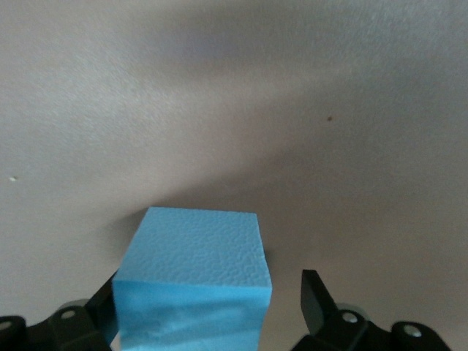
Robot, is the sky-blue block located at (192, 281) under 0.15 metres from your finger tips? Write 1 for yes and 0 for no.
1
